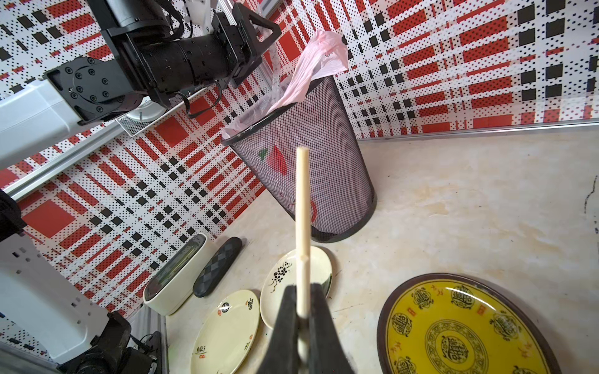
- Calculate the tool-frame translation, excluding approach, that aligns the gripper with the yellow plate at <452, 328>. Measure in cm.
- right by 17.0 centimeters, then down by 15.5 centimeters
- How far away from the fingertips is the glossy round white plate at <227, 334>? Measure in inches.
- 15.7 inches
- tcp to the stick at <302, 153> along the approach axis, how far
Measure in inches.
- 0.6 inches
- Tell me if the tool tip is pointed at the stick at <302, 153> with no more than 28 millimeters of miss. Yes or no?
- no
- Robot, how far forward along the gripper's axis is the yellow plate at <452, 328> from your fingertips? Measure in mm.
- 83 millimeters
